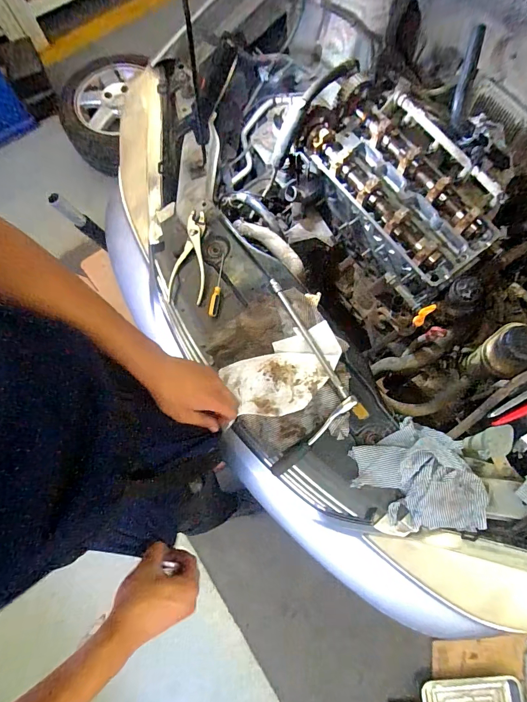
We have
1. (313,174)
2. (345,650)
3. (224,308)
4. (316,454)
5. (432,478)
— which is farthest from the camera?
(345,650)

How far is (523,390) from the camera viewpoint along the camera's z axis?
58.5 centimetres

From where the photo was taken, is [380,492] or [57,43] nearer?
[380,492]

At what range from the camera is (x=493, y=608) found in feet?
1.844

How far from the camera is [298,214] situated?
1.039m

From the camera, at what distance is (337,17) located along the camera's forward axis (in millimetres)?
895

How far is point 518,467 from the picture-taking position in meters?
0.575

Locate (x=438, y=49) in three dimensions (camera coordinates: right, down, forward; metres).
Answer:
(0.440, -0.728, 0.935)

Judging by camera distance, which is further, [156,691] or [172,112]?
[156,691]

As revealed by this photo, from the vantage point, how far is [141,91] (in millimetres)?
888

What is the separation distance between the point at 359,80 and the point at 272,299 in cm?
53.2

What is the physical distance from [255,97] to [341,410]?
87.3 centimetres

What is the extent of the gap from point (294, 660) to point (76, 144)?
95.18 inches

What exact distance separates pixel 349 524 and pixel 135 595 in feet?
1.326

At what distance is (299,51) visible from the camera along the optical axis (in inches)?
37.89

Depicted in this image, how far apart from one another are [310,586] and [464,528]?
1069 mm

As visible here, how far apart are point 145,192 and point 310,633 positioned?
1.560m

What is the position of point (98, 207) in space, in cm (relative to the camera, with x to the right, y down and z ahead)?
(-84.1, -71.3, 202.5)

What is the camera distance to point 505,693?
1.041 m

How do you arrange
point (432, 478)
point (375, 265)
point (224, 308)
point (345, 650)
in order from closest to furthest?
point (432, 478)
point (224, 308)
point (375, 265)
point (345, 650)

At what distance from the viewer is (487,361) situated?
62.8 centimetres

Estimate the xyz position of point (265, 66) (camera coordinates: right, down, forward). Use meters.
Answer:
(0.014, -0.656, 0.925)

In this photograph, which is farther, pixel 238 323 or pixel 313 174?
pixel 313 174
